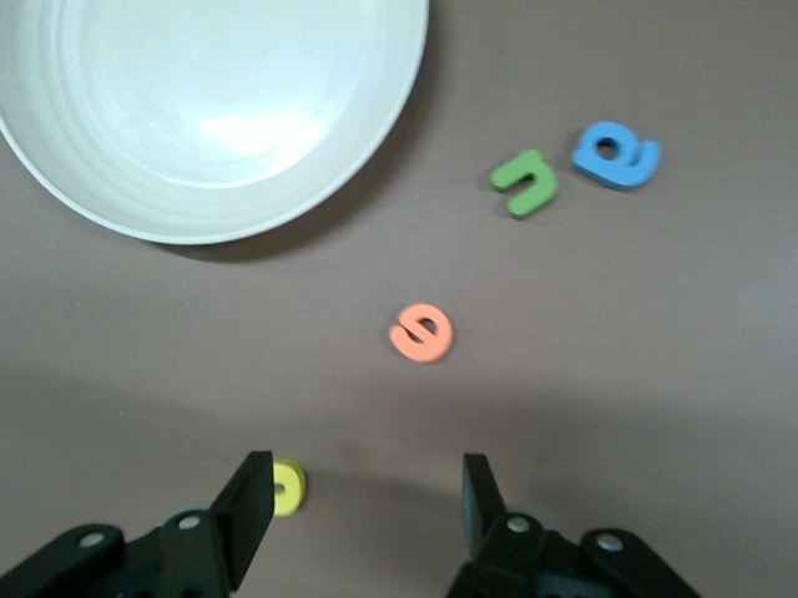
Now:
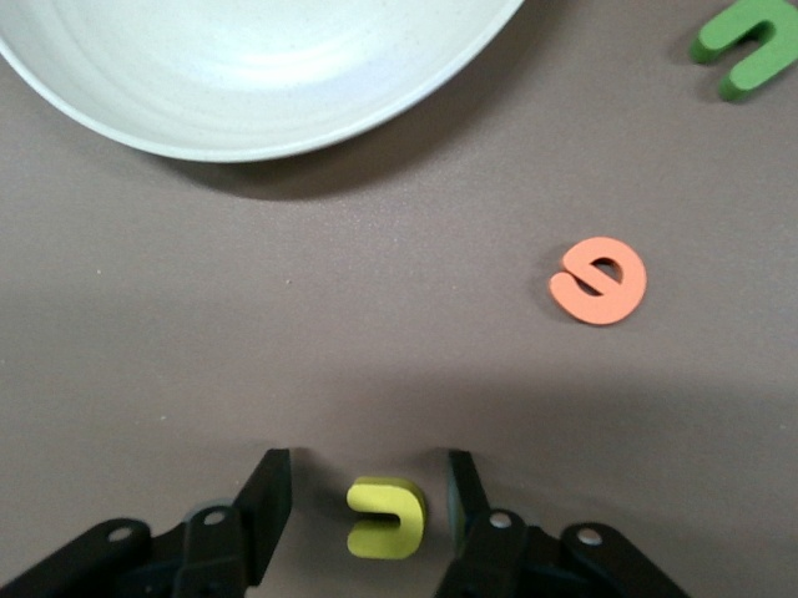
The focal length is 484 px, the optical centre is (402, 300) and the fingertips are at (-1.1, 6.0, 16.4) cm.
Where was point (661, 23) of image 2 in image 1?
[473, 161]
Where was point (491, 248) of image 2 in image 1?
[355, 305]
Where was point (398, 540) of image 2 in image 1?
[285, 502]
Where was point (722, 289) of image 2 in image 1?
[502, 341]
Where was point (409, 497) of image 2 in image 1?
[291, 472]
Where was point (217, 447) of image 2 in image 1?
[163, 436]
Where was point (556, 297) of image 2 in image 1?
[393, 341]
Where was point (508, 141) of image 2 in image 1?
[370, 233]
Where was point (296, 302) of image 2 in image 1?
[221, 333]
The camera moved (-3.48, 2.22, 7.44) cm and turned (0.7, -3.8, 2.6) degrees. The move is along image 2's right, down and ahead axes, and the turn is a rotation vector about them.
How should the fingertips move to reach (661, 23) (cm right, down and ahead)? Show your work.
In image 1: (473, 161)
Lens distortion: small
Without the rotation = (473, 161) rotated by (-0.7, 3.8, -2.6) degrees = (500, 162)
Shift in x = 500 - 661 = -161 px
Pixels from centre = 500 - 402 = 98 px
Depth = (focal length × move right - pixels from centre × move ahead) / shift = (484 × (-3.48) - 98 × 7.44) / (-161) = (-1684.32 - 729.12) / (-161) = -2413.44 / (-161) = 15.0 cm
Right of the camera = (x - centre x) × depth / focal length = (661 - 402) × 15.0 / 484 = 8.0 cm
Down from the camera = (y - centre y) × depth / focal length = (23 - 300) × 15.0 / 484 = -8.6 cm
Offset = (right, down, depth) - fingertips = (8.0, -8.6, 15.0) - (-1.1, 6.0, 16.4) = (9.1, -14.6, -1.4) cm
Would closing now pinch that exact spot? no
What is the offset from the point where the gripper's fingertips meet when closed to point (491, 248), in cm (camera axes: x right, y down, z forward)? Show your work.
In image 1: (355, 305)
Lens distortion: small
Without the rotation = (355, 305) rotated by (-0.7, 3.8, -2.6) degrees = (388, 312)
Shift in x = 388 - 491 = -103 px
Pixels from centre = 388 - 402 = -14 px
Depth = (focal length × move right - pixels from centre × move ahead) / shift = (484 × (-3.48) - (-14) × 7.44) / (-103) = (-1684.32 - (-104.16)) / (-103) = -1580.16 / (-103) = 15.3 cm
Right of the camera = (x - centre x) × depth / focal length = (491 - 402) × 15.3 / 484 = 2.8 cm
Down from the camera = (y - centre y) × depth / focal length = (248 - 300) × 15.3 / 484 = -1.6 cm
Offset = (right, down, depth) - fingertips = (2.8, -1.6, 15.3) - (-1.1, 6.0, 16.4) = (3.9, -7.6, -1.1) cm
Would closing now pinch that exact spot? no
